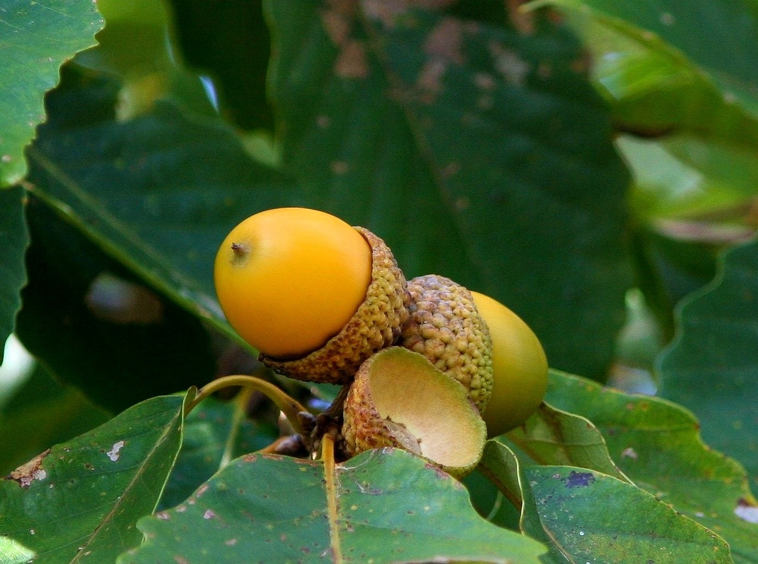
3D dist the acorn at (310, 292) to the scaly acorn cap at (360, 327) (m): 0.009
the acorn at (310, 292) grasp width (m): 0.021
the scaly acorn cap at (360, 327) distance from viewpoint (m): 0.170
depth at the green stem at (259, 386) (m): 0.182
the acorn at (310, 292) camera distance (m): 0.166
